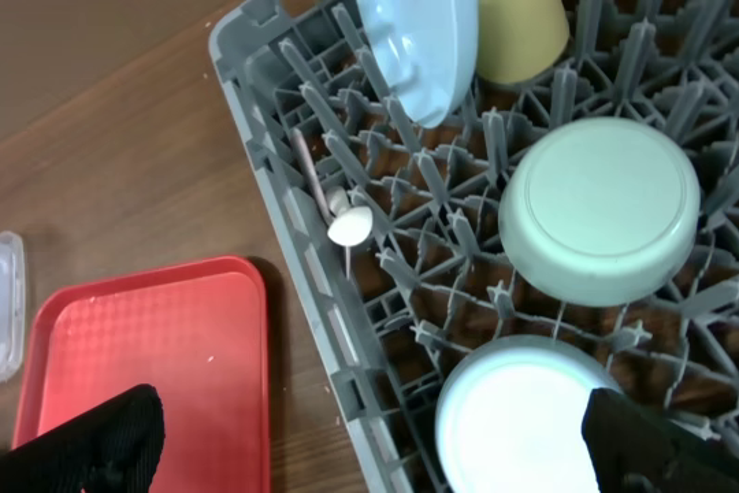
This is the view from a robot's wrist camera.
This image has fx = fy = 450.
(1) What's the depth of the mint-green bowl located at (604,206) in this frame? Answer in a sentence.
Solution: Looking through the camera, the mint-green bowl located at (604,206) is about 248 mm away.
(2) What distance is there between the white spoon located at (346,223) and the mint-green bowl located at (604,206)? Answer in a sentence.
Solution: distance from the white spoon located at (346,223) to the mint-green bowl located at (604,206) is roughly 152 mm
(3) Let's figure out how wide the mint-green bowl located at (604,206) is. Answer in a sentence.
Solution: To fit around the mint-green bowl located at (604,206), the fingers should spread 105 mm.
